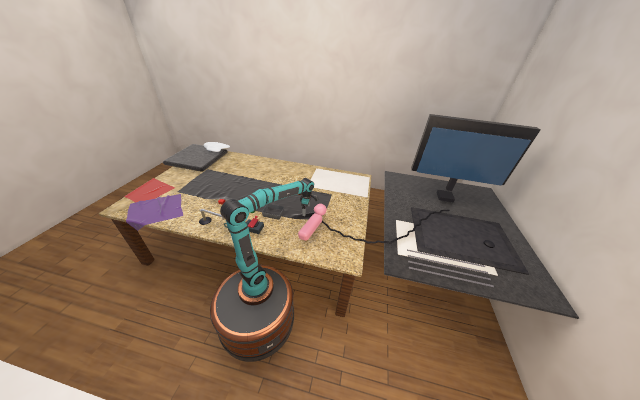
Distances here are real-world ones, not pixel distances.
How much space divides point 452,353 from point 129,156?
465.4 cm

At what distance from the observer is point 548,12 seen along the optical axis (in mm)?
2165

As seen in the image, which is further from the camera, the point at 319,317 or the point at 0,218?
the point at 0,218

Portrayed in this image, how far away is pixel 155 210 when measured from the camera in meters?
1.946

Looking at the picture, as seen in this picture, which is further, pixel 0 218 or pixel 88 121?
pixel 88 121

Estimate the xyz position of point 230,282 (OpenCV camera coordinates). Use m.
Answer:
(-0.696, 0.642, 1.757)

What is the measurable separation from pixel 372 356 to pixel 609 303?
147.7 centimetres

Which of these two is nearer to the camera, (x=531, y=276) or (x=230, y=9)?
(x=531, y=276)

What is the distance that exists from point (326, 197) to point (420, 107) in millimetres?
1800

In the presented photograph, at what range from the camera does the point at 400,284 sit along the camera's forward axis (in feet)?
7.653

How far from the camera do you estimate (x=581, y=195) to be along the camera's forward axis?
1.537 metres

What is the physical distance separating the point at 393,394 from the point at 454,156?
192.6 centimetres

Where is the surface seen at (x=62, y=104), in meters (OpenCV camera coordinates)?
(-2.911, -1.079, 2.553)

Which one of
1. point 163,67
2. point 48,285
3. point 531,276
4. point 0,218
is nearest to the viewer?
point 531,276

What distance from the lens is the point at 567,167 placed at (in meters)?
1.680

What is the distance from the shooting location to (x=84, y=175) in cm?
288.4

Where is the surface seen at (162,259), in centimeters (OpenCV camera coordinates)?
(-167.4, 63.2, 240.1)

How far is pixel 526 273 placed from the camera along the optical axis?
1.631 meters

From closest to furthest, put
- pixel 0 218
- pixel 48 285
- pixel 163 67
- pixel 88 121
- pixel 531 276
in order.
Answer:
pixel 531 276
pixel 48 285
pixel 0 218
pixel 88 121
pixel 163 67

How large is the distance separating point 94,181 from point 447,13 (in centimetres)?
467.8

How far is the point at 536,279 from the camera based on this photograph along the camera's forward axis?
5.283 ft

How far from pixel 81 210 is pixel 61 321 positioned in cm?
165.1

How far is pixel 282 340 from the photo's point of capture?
171.9cm
